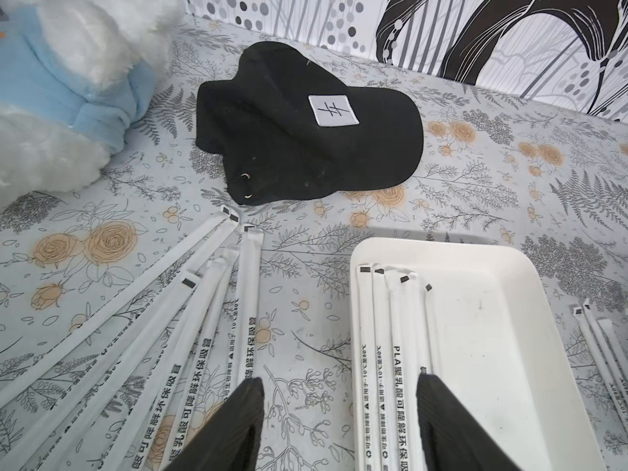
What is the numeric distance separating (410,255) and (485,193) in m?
0.161

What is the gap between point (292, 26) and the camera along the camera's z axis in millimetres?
417

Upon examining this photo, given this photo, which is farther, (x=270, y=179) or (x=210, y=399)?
(x=270, y=179)

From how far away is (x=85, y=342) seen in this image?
21.3cm

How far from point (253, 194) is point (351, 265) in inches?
4.55

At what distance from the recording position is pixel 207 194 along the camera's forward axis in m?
0.277

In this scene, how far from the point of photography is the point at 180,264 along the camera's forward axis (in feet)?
0.809

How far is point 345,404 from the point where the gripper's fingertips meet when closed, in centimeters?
14.0

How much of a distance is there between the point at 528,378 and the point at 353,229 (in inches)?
8.23

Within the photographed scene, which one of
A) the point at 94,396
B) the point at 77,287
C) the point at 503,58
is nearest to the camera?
the point at 94,396

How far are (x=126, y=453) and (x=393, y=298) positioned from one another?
22.2 cm

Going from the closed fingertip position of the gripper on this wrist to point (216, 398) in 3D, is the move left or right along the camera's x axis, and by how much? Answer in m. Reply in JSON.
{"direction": "left", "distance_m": 0.081}

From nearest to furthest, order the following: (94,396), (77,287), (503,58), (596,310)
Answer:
(94,396)
(77,287)
(596,310)
(503,58)

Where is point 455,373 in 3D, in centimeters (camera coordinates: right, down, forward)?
(12.5, 11.4, 22.3)

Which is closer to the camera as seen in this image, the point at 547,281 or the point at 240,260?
the point at 240,260

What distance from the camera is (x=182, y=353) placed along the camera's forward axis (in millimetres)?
212

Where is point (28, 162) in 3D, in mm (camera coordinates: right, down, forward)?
(-187, -45, 191)

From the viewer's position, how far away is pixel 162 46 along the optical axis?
277 millimetres

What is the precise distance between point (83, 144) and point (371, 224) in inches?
10.11

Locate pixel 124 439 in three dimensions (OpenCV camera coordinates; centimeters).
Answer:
(-12.7, 12.9, 19.0)

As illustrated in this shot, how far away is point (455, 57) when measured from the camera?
1.384ft

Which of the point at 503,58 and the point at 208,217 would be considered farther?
the point at 503,58

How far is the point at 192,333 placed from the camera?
0.719 feet

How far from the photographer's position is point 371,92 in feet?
1.110

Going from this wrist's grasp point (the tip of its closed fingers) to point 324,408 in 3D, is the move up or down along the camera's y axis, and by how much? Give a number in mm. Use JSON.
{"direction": "down", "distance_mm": 77}

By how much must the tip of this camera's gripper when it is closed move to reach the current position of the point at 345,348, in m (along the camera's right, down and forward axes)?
(0.020, 0.041, 0.134)

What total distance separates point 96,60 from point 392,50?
0.401 metres
